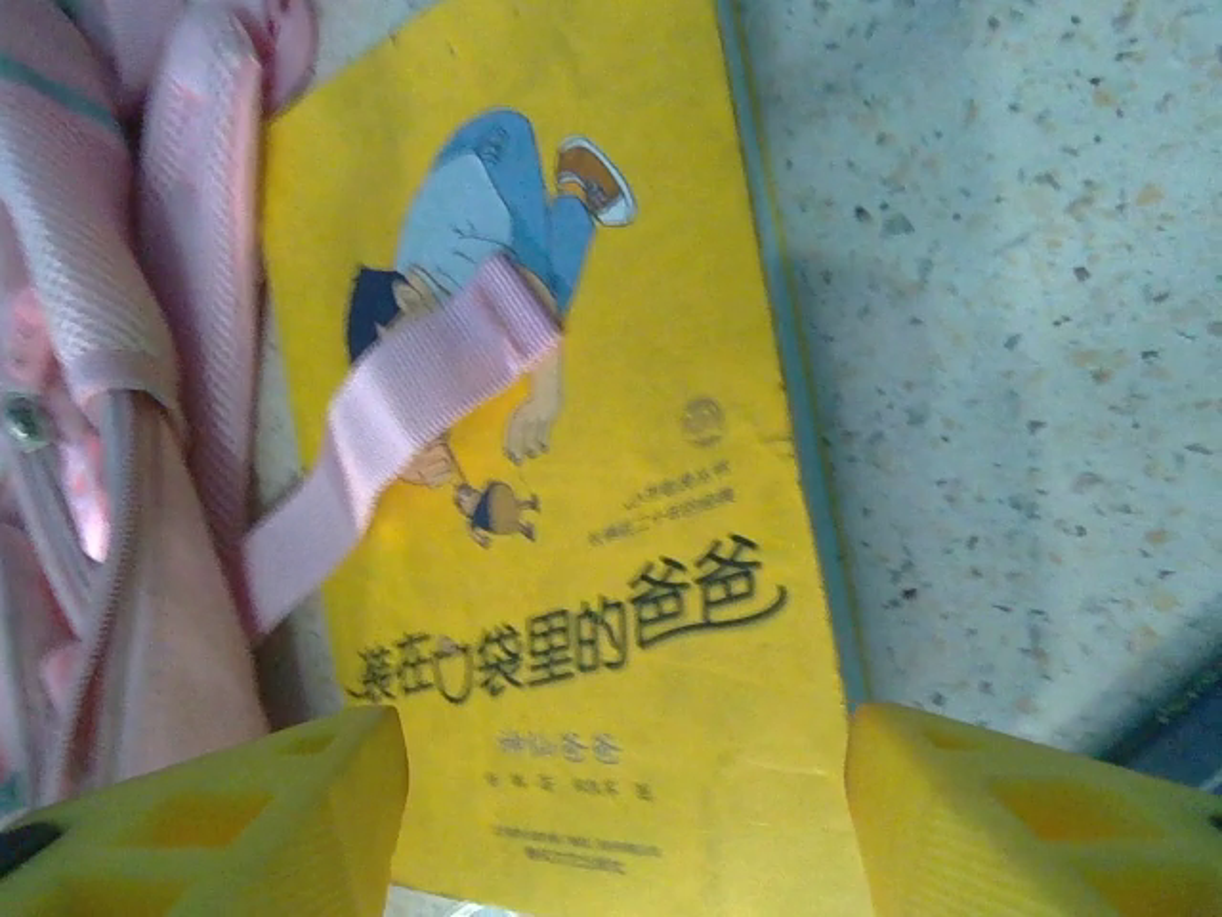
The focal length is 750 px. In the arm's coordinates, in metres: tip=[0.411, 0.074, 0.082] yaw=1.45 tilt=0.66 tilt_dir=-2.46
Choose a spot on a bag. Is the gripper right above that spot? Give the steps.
Bag: pixel (105, 383)
Spot straight below the gripper: (762, 648)
Offset right in the image ≈ -0.168 m
Offset up in the image ≈ 0.056 m
Image right, in the arm's axes = (cos(yaw), sin(yaw)) = (cos(1.45), sin(1.45)) = (0.121, 0.993)
Image up, in the arm's axes = (-sin(yaw), cos(yaw)) = (-0.993, 0.121)
Move = offset right * image right + offset up * image up = -0.168 * (0.121, 0.993) + 0.056 * (-0.993, 0.121) = (-0.076, -0.160) m
Goal = tip + move = (0.411, 0.074) + (-0.076, -0.160) = (0.335, -0.086) m
Distance to move = sqrt((-0.076)^2 + (-0.160)^2) = 0.177 m
Lined up (within 0.02 m)? 0.177 >= 0.02, so no
